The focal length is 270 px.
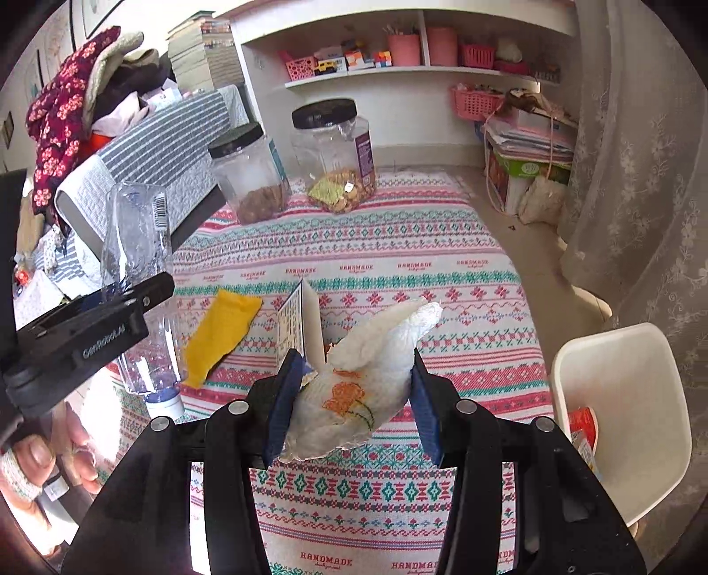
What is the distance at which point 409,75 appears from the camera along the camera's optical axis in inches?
31.24

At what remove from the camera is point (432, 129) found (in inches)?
37.87

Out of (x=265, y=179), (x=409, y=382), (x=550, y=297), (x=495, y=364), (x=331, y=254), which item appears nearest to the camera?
(x=409, y=382)

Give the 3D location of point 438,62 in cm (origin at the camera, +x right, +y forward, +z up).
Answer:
(27.2, 62.3, 73.4)

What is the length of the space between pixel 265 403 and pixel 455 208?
389mm

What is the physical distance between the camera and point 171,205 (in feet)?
1.966

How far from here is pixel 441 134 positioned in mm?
970

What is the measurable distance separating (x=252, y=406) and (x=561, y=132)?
88.9cm

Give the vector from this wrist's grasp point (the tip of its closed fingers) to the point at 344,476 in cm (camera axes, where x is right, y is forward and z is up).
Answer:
(-0.9, 5.4, -11.5)

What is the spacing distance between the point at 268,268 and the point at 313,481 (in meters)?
0.270

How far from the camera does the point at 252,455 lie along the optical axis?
6.0 centimetres

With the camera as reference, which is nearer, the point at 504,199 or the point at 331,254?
the point at 331,254

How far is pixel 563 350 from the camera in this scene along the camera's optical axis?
0.211 meters

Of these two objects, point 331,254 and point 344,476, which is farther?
point 331,254

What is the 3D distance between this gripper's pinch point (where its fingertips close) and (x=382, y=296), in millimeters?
176

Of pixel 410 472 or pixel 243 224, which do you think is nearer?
pixel 410 472

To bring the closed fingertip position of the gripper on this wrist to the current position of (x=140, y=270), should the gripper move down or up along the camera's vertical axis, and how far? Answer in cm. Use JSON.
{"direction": "up", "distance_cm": 4.9}

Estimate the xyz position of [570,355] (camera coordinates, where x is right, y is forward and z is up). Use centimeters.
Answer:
(22.2, 21.0, -6.9)

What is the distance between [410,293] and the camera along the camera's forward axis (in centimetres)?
29.6

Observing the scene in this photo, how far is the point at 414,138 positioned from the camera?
101.0 centimetres

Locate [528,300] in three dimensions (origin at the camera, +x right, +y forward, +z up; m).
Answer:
(0.417, 0.561, -0.028)

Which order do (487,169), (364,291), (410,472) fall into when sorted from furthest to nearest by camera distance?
(487,169)
(364,291)
(410,472)

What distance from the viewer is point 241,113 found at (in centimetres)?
80.5

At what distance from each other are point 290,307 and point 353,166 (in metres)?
0.237

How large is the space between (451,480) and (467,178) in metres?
1.051

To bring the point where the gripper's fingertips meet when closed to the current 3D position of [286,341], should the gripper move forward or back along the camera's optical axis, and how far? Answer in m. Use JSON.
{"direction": "forward", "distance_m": 0.120}

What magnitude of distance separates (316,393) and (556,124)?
858mm
